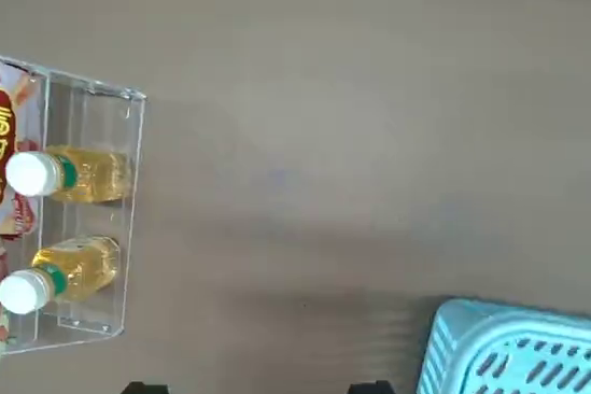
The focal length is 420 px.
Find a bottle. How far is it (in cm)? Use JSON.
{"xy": [70, 270], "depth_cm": 44.5}
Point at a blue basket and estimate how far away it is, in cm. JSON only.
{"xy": [524, 389], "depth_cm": 55.7}
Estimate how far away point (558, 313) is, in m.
0.535
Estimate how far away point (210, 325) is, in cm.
56.1
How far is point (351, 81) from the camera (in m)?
0.492
